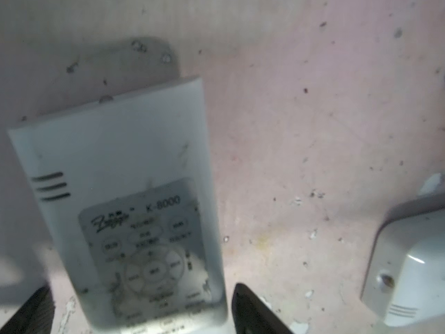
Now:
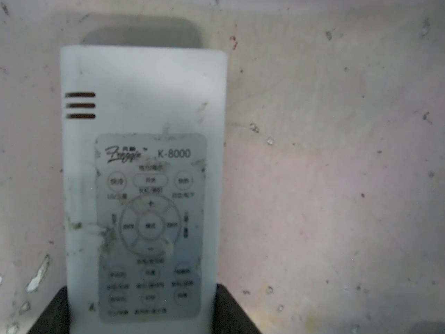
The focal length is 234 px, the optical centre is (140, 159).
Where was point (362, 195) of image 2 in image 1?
[305, 91]
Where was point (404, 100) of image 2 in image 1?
out of view
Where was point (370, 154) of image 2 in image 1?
[311, 32]
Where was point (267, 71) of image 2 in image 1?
out of view
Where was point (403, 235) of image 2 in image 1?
[363, 123]
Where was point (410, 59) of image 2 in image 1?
out of view
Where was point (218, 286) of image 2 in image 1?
on the gripper
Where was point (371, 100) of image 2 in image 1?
out of view
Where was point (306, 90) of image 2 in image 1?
out of view
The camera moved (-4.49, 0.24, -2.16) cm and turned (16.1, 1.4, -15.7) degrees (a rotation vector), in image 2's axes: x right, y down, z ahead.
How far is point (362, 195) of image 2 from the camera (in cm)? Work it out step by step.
Same point in image 1: (305, 91)
Lens distortion: small
Without the rotation = (305, 91) rotated by (-16.1, -1.4, 15.7) degrees = (297, 203)
Parallax in x = 297 - 362 = -65 px
Pixels from centre = 297 - 140 = 157 px
Depth = (focal length * move right - pixels from centre * move ahead) / parallax = (234 * (-4.49) - 157 * (-2.16)) / (-65) = (-1050.66 - (-339.12)) / (-65) = -711.54 / (-65) = 10.9 cm
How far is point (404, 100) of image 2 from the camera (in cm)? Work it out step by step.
Same point in image 1: out of view, so can't triangulate
Depth: about 10.7 cm
